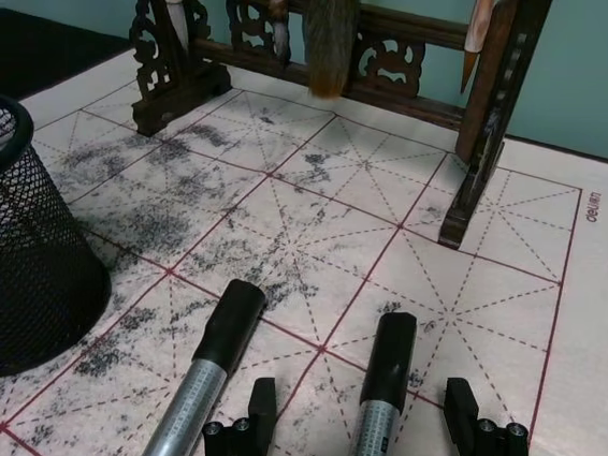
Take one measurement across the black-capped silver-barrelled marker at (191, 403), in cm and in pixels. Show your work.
Actual span: about 1.5 cm
Edge pixels: (176, 396), (208, 412)
Span in pixels = sqrt((208 - 176)^2 + (412 - 396)^2) = 36 px
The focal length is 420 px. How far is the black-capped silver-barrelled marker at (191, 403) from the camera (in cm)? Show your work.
Distance = focal length * actual span / span in pixels = 420 * 1.5 / 36 = 17.5 cm
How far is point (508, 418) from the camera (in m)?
0.182
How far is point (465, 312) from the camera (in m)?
0.220
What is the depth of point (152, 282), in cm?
22.9
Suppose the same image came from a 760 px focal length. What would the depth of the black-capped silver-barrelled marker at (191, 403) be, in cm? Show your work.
Distance = focal length * actual span / span in pixels = 760 * 1.5 / 36 = 31.7 cm
